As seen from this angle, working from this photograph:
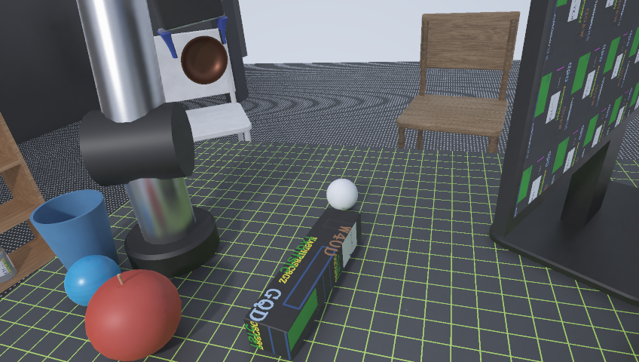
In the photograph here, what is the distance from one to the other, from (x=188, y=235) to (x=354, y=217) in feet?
0.637

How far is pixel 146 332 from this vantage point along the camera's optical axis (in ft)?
1.060

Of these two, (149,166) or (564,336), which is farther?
(149,166)

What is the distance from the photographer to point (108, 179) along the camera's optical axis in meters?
0.394

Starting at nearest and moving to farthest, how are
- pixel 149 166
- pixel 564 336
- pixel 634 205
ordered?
pixel 564 336
pixel 149 166
pixel 634 205

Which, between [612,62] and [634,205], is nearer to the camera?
[612,62]

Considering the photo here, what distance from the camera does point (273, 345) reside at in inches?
13.43

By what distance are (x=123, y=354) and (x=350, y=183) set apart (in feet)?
1.042

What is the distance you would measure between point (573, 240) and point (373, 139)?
2323mm

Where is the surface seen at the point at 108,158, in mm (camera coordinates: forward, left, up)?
(379, 205, 22)

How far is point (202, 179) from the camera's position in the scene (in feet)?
2.140

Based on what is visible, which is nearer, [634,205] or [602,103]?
[602,103]

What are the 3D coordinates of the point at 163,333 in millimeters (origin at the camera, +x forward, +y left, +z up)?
(336, 133, -131)

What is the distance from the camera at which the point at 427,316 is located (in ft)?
1.215

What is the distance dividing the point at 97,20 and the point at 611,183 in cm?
63.7

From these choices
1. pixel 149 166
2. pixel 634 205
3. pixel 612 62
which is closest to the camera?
pixel 612 62

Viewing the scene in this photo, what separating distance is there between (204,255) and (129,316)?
14.1 cm

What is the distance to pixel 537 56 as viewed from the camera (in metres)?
0.192

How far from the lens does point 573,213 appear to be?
0.452 meters

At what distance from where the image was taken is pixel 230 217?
0.544 meters

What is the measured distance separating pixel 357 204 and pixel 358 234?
0.085 m

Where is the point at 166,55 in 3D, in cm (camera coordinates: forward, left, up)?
(195.6, 76.3, 62.7)

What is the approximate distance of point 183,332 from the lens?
0.376m
